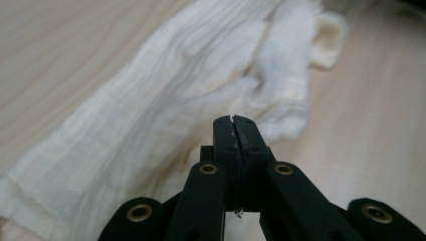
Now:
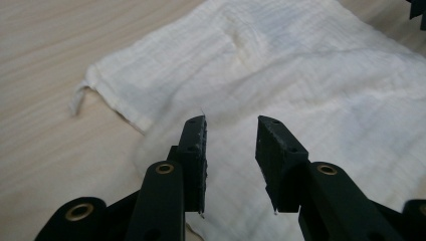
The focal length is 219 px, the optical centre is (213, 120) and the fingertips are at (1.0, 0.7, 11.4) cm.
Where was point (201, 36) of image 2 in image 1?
[155, 90]
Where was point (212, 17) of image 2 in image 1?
[164, 58]
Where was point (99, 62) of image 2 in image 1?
[13, 171]
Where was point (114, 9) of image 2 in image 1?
[26, 72]
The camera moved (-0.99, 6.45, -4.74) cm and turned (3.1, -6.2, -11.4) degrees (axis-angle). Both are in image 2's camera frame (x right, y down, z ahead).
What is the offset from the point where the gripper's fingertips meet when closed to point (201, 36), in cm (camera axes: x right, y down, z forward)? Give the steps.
In image 1: (155, 90)
Lens distortion: small
Without the rotation = (155, 90) rotated by (-3.1, 6.2, 11.4) degrees = (186, 94)
Disparity in y = 94 - 36 = 58 px
Pixels from centre = 94 - 120 = -26 px
Depth = (focal length * move down - pixels from centre * move ahead) / disparity = (219 * 6.45 - (-26) * (-4.74)) / 58 = (1412.55 - 123.24) / 58 = 1289.31 / 58 = 22.2 cm
Right of the camera = (x - centre x) * depth / focal length = (201 - 213) * 22.2 / 219 = -1.2 cm
Down from the camera = (y - centre y) * depth / focal length = (36 - 120) * 22.2 / 219 = -8.5 cm
Offset = (right, down, depth) - fingertips = (-1.2, -8.5, 22.2) - (1.0, 0.7, 11.4) = (-2.2, -9.2, 10.8) cm
Would the fingertips close on that exact spot? no
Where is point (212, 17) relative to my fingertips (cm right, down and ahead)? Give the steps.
In image 1: (164, 58)
Lens distortion: small
Without the rotation = (164, 58) rotated by (-3.1, 6.2, 11.4) degrees = (200, 66)
Disparity in y = 66 - 17 = 49 px
Pixels from centre = 66 - 120 = -54 px
Depth = (focal length * move down - pixels from centre * move ahead) / disparity = (219 * 6.45 - (-54) * (-4.74)) / 49 = (1412.55 - 255.96) / 49 = 1156.59 / 49 = 23.6 cm
Right of the camera = (x - centre x) * depth / focal length = (212 - 213) * 23.6 / 219 = -0.1 cm
Down from the camera = (y - centre y) * depth / focal length = (17 - 120) * 23.6 / 219 = -11.1 cm
Offset = (right, down, depth) - fingertips = (-0.1, -11.1, 23.6) - (1.0, 0.7, 11.4) = (-1.1, -11.8, 12.2) cm
Would the fingertips close on that exact spot? no
